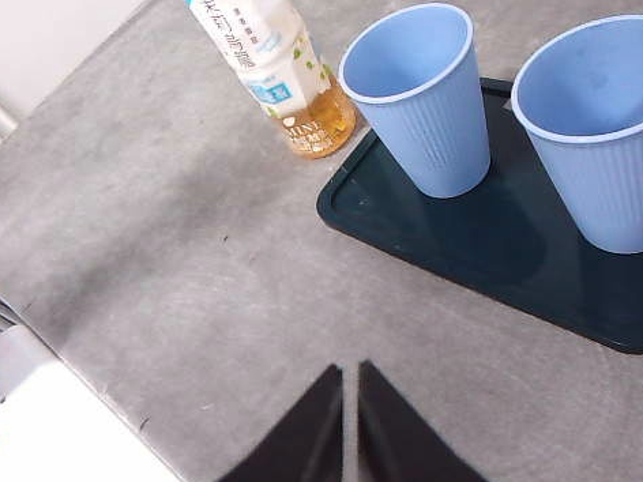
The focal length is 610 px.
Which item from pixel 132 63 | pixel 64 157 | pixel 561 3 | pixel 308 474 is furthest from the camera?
pixel 132 63

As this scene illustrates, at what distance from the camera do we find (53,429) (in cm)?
47.9

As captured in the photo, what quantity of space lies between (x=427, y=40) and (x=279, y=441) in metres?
0.347

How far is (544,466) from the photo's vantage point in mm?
301

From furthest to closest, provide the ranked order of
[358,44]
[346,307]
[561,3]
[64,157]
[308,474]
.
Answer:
[64,157]
[561,3]
[346,307]
[358,44]
[308,474]

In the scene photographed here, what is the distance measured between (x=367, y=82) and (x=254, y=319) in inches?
7.26

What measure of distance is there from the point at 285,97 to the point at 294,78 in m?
0.017

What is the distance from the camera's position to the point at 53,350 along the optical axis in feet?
1.722

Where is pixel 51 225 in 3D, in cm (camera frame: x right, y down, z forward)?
(-27.7, -1.6, 64.5)

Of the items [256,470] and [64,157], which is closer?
[256,470]

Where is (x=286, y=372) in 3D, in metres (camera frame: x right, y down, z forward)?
(-0.023, 0.086, 0.405)

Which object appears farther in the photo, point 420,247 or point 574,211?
point 420,247

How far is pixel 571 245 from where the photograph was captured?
35.8 cm

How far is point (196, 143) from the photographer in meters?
0.615

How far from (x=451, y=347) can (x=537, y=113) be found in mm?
142

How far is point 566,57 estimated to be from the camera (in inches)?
12.38

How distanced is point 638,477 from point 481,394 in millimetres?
85

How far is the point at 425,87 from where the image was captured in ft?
1.107

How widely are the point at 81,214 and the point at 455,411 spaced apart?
0.450 m

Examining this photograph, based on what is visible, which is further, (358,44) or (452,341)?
(358,44)

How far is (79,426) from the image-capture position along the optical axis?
46.9 centimetres

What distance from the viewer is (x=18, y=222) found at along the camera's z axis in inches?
26.73

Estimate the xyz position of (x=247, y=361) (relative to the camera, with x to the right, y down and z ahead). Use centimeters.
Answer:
(-5.1, 8.3, 42.5)
